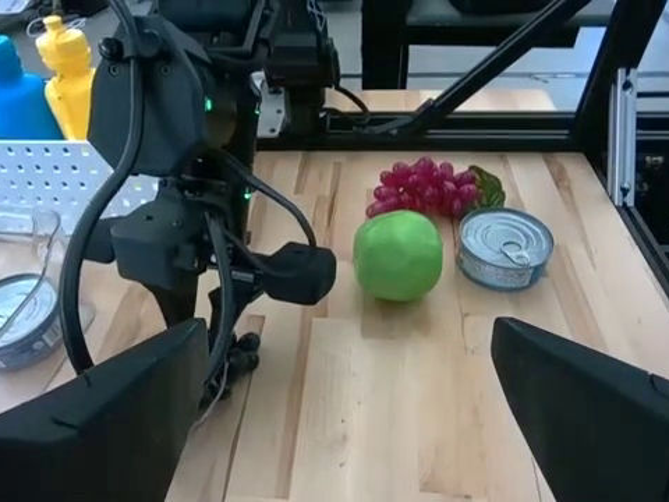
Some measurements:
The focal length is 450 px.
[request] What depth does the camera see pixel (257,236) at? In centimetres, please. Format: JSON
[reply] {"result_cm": 49.5}
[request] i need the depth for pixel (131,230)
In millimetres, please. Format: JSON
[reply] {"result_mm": 265}
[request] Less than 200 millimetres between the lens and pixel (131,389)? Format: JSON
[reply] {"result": true}
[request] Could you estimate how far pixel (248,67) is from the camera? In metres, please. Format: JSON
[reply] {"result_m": 0.270}
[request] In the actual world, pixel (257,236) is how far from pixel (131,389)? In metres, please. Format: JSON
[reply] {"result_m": 0.431}
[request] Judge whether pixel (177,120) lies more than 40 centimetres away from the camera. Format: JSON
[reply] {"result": false}
